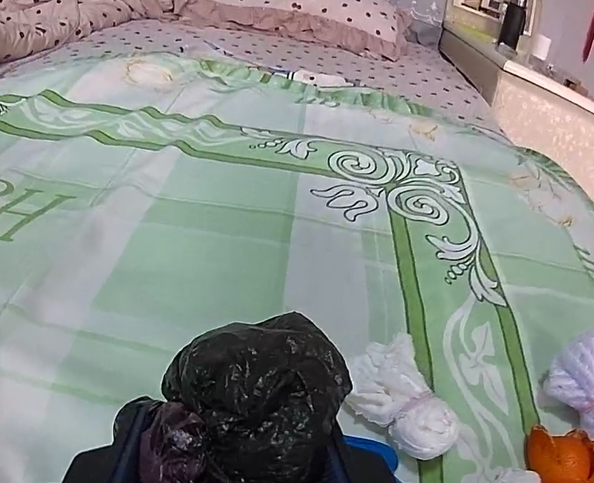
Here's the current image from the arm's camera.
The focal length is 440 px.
Prompt: camera to the spot at (516, 331) distance pls
Tell me briefly.
Response: The camera is 12.6 inches from the spot at (516, 331).

Prompt: Who is nearer to the camera, the spot at (530, 45) or the spot at (592, 230)? Tell me briefly.
Response: The nearer one is the spot at (592, 230).

Prompt: From where this photo was taken, how far away is the spot at (466, 449)? Tell me briefly.
Response: About 9.3 inches.

Prompt: What's the depth of the spot at (314, 23) in this frame? Tell me briefly.
Response: It's roughly 52.2 inches from the lens.

Prompt: Which object lies further away from the lens, the spot at (542, 236) or the spot at (422, 303)? Tell me briefly.
Response: It would be the spot at (542, 236).

